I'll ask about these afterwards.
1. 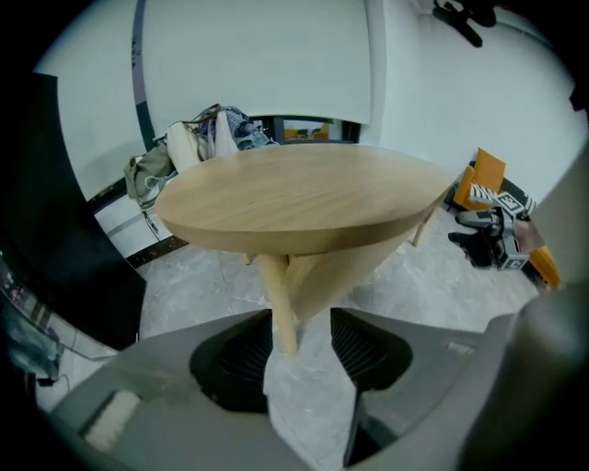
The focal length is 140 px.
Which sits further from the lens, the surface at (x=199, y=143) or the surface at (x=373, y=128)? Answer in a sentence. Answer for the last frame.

In terms of distance to the camera, between the surface at (x=373, y=128) and the surface at (x=199, y=143) the larger belongs to the surface at (x=373, y=128).

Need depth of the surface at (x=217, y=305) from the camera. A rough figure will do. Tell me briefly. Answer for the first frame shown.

The depth at the surface at (x=217, y=305) is 46 centimetres.

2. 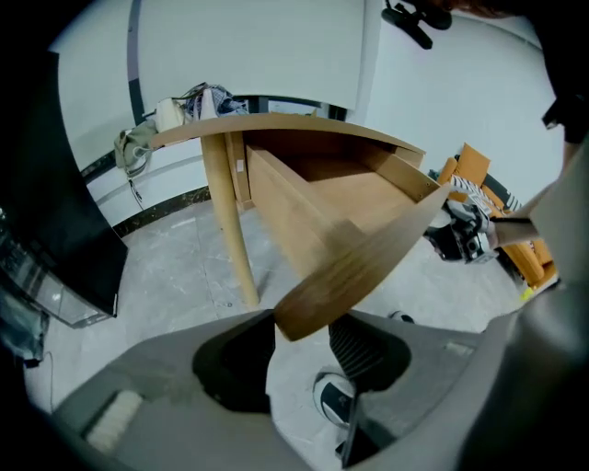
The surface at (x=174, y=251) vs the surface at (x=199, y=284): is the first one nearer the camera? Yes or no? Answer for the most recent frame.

no

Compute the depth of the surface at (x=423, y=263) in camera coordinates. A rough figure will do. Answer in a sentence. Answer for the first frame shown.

The z-distance from the camera to the surface at (x=423, y=263) is 59 centimetres.

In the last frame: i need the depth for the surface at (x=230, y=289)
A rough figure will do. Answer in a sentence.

The surface at (x=230, y=289) has a depth from the camera of 44 centimetres.

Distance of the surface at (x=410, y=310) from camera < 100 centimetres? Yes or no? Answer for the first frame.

yes

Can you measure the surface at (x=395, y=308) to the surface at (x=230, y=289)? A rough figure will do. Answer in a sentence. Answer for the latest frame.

The direct distance between the surface at (x=395, y=308) and the surface at (x=230, y=289) works out to 61 centimetres.

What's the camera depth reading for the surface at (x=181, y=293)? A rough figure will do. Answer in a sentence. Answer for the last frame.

The picture puts the surface at (x=181, y=293) at a depth of 39 centimetres.

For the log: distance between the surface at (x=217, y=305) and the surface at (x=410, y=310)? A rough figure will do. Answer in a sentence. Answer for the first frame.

The real-world distance between the surface at (x=217, y=305) and the surface at (x=410, y=310) is approximately 76 centimetres.

